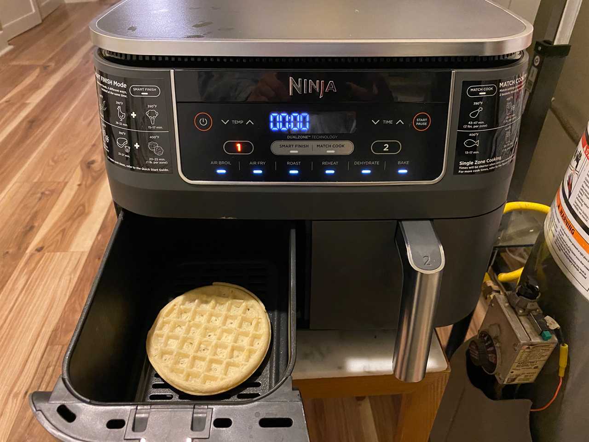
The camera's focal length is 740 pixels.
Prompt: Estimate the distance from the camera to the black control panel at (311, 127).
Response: approximately 56.5 cm

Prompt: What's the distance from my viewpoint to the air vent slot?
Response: approximately 55.2 cm

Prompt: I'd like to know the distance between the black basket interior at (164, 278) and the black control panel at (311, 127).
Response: approximately 23.6 cm

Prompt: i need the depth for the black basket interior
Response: approximately 71.0 cm

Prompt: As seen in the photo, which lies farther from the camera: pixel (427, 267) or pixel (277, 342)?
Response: pixel (277, 342)

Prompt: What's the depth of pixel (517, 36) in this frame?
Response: approximately 54.4 cm

